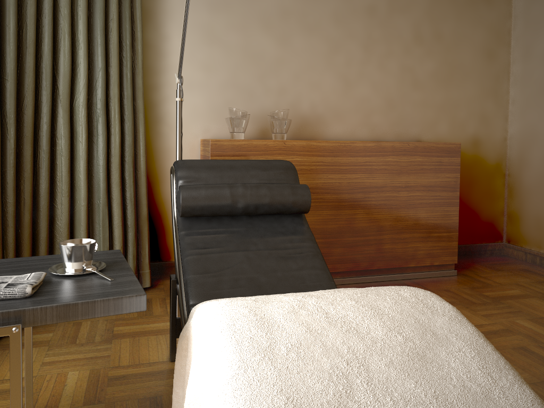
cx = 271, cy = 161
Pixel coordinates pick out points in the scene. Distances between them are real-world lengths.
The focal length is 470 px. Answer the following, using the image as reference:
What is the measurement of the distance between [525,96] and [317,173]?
1916mm

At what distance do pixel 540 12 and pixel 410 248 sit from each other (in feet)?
6.65

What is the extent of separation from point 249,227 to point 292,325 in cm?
99

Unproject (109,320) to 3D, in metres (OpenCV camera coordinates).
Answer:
(-0.80, 0.78, 2.31)

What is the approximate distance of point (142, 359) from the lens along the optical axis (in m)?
1.90

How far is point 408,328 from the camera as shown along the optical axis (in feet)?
3.33

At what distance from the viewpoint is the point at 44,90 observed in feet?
7.39

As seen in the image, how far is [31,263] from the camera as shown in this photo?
1.38 m

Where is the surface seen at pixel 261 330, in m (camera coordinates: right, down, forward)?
(-0.02, 0.35, 0.96)

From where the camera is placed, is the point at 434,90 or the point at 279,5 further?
the point at 434,90

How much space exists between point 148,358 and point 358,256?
1.49 m

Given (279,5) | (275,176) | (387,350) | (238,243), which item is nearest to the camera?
(387,350)

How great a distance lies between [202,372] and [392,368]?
1.24 ft

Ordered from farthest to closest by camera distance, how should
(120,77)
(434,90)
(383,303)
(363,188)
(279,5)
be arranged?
(434,90)
(279,5)
(363,188)
(120,77)
(383,303)

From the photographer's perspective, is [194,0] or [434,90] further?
[434,90]

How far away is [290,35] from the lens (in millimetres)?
3215

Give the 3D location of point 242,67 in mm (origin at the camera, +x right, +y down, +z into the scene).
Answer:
(-197, -631, 3132)

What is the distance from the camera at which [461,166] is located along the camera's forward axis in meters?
3.65

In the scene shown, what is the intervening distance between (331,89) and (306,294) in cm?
231

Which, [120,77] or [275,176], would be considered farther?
[120,77]

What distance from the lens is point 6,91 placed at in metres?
2.06

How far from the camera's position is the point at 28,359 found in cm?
148

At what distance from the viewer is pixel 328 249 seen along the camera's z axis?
9.46 ft
